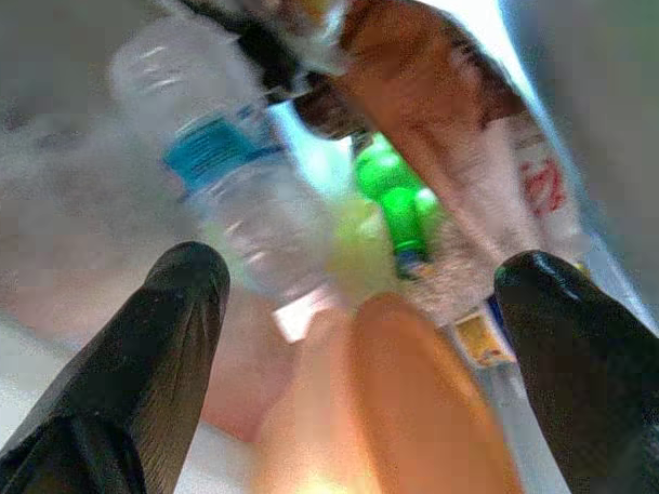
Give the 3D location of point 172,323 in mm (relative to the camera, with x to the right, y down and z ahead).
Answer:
(-24, 12, 68)

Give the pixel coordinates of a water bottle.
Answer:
[233,176]

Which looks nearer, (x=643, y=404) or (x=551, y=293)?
(x=643, y=404)

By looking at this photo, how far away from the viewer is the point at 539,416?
0.085 meters

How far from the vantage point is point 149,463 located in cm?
6.1

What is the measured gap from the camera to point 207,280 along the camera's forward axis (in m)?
0.087

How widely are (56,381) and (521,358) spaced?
86 millimetres

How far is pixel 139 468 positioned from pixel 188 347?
19mm

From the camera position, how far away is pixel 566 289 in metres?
0.080

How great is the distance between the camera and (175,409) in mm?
68

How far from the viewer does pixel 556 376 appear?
77 mm

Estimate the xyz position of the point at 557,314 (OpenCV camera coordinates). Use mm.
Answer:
(40, 12, 76)

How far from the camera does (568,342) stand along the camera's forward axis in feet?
0.237

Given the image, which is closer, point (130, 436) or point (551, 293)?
point (130, 436)

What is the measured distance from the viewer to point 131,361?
0.201 feet

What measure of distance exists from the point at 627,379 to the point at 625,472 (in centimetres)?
1.3

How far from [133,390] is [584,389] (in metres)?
0.067
